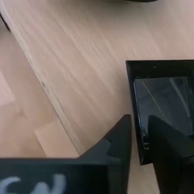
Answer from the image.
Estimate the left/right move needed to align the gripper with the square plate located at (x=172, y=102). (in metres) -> 0.024 metres to the right or so.
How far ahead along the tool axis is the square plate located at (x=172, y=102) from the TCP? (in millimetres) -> Close to 17 millimetres.
